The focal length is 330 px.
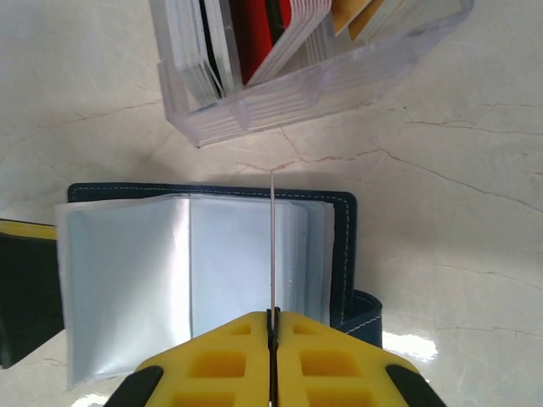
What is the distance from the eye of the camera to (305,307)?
0.143 meters

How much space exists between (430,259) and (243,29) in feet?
0.392

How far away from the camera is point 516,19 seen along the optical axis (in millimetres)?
127

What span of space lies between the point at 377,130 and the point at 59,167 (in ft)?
0.621

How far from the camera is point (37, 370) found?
23.0 centimetres

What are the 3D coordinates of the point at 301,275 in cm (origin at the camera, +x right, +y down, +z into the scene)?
(1.4, 3.0, 14.0)

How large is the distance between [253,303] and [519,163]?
0.131m

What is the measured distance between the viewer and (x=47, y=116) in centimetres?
20.7

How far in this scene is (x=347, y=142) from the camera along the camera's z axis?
0.151m

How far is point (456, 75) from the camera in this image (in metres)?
0.135

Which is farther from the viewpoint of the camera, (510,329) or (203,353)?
(510,329)

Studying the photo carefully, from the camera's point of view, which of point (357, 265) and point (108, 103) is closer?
point (357, 265)

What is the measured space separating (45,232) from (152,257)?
5.0 centimetres

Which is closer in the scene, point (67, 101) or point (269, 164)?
point (269, 164)

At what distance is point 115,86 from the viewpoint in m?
0.188

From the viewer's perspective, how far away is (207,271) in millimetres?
171

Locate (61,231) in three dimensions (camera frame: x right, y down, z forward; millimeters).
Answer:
(-91, 12, 146)
